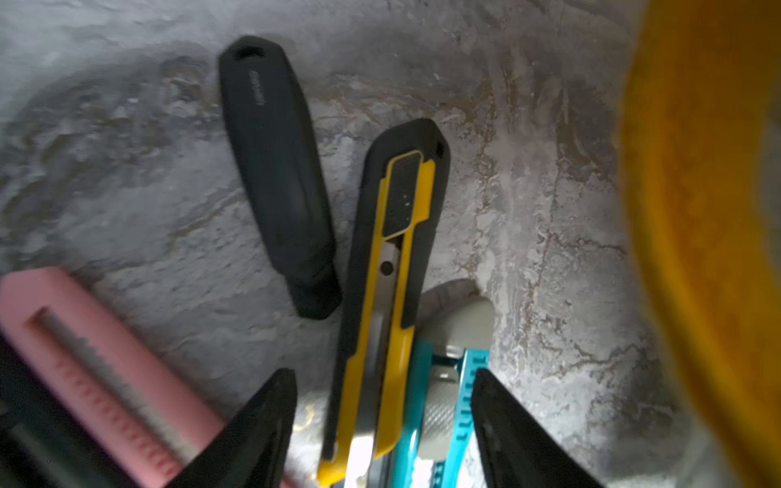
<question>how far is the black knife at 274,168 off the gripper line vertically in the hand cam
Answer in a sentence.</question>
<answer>In the gripper's frame, the black knife at 274,168 sits relative to its pointing line, up or down, at 61 millimeters up.</answer>
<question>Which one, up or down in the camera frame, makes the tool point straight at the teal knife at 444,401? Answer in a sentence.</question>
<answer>From the wrist cam's viewpoint, getting the tool on the teal knife at 444,401 means going down.</answer>
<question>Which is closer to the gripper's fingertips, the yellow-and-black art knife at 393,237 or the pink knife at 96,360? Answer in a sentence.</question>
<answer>From the fingertips, the nearer of the yellow-and-black art knife at 393,237 and the pink knife at 96,360 is the yellow-and-black art knife.</answer>
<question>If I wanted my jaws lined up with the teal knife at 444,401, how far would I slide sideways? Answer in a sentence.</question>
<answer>Seen from the wrist camera, the teal knife at 444,401 is offset from the fingertips by 23 millimeters to the right.</answer>
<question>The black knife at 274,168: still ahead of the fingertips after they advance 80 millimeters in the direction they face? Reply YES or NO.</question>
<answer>NO</answer>
